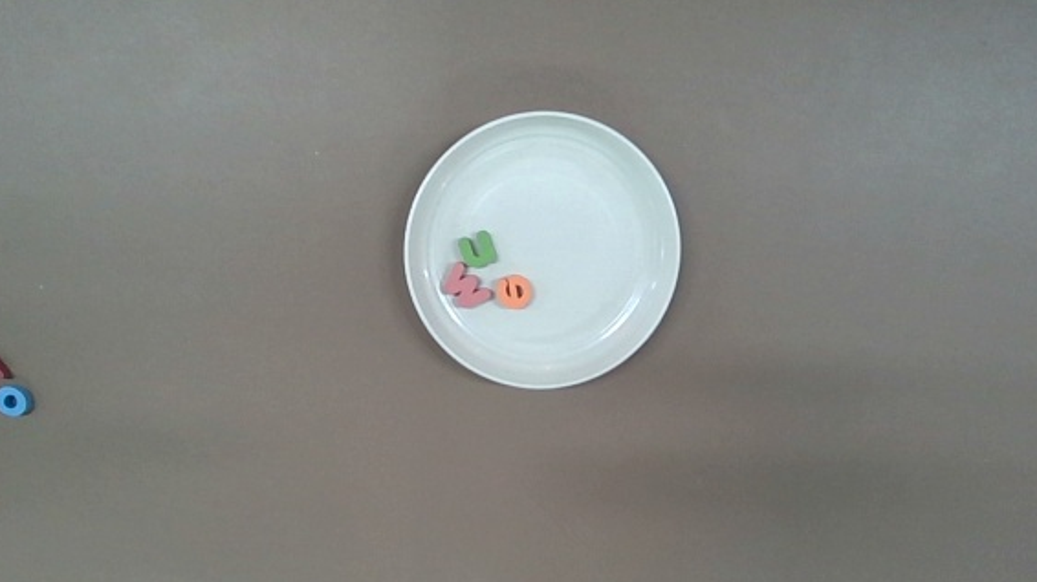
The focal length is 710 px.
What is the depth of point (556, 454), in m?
0.572
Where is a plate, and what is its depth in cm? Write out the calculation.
Position in the image: (578, 213)
Edges: (417, 312), (665, 188)
Span in pixels = sqrt((665 - 417)**2 + (312 - 188)**2) = 277 px
Physical span ~ 19.8 cm
Distance = focal length * physical span / span in pixels = 710 * 19.8 / 277 = 50.8 cm
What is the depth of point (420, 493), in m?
0.582
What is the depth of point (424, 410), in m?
0.564
